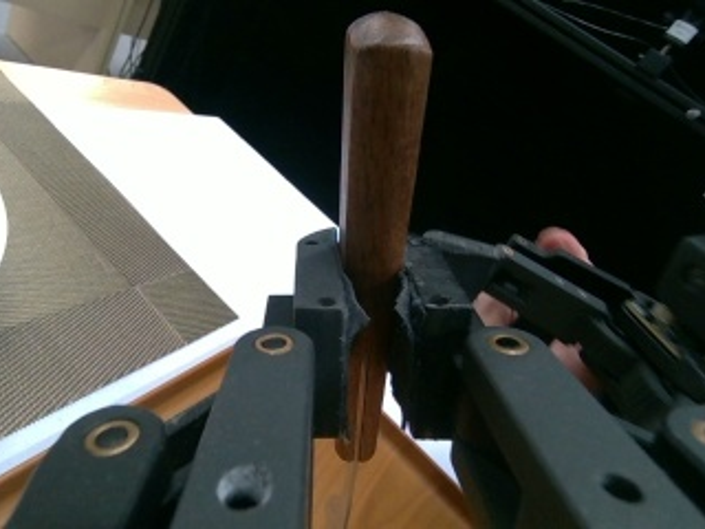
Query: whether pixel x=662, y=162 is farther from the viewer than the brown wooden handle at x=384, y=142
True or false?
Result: True.
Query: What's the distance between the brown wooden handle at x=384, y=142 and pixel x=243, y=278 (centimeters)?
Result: 29.7
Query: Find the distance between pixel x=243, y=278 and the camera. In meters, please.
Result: 0.362
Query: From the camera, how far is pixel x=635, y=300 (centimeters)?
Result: 20.5
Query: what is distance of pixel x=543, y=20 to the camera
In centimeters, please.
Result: 101.0
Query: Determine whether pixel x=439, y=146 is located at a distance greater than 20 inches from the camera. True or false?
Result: True.
